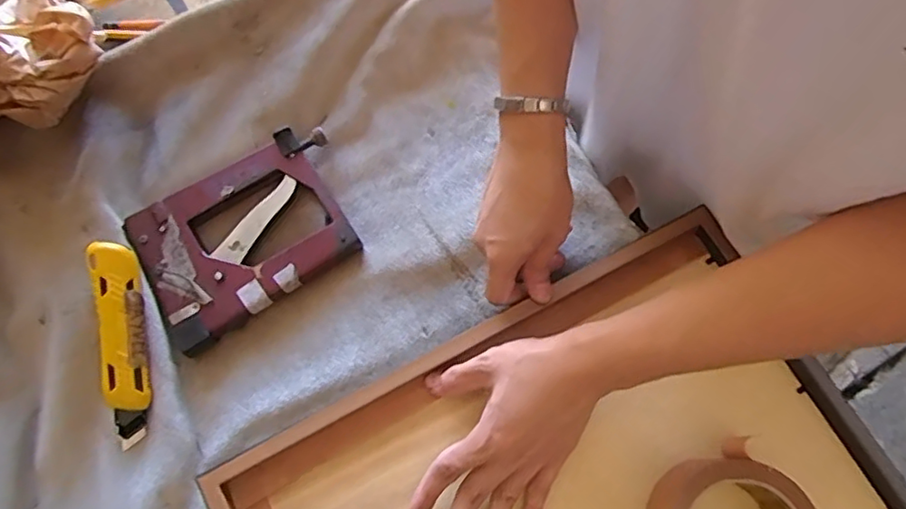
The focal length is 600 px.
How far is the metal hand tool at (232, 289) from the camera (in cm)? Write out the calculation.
Opposite edges: (133, 250), (326, 139)
Physical size across the view ≈ 18.5 cm
Size in pixels = √((326 - 133)² + (250 - 139)²) = 223 px
Depth = focal length × physical size / size in pixels = 600 × 18.5 / 223 = 49.8 cm
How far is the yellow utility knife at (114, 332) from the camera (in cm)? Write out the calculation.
Opposite edges: (105, 241), (129, 449)
Physical size across the view ≈ 16.0 cm
Size in pixels = √((129 - 105)² + (449 - 241)²) = 209 px
Depth = focal length × physical size / size in pixels = 600 × 16.0 / 209 = 45.9 cm
